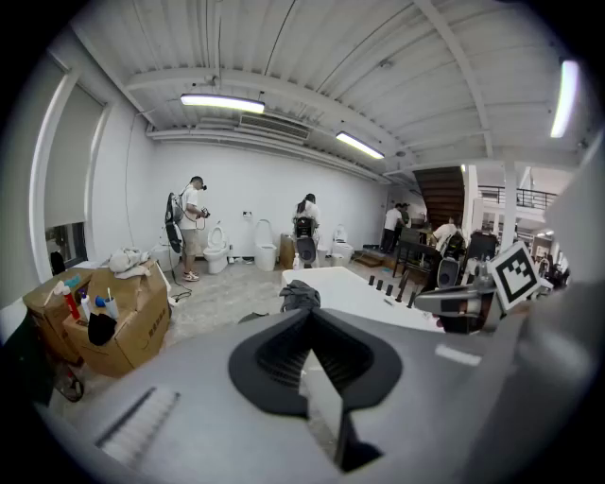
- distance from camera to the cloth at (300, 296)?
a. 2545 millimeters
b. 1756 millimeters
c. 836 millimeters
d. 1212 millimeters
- c. 836 millimeters
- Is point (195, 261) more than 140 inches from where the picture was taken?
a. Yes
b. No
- b. No
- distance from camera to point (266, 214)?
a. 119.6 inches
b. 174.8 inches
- a. 119.6 inches
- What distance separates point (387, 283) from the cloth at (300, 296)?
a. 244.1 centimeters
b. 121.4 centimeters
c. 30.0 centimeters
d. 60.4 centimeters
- a. 244.1 centimeters
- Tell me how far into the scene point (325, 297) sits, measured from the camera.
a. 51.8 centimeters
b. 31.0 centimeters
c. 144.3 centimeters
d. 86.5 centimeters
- c. 144.3 centimeters
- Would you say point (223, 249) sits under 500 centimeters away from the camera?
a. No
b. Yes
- b. Yes
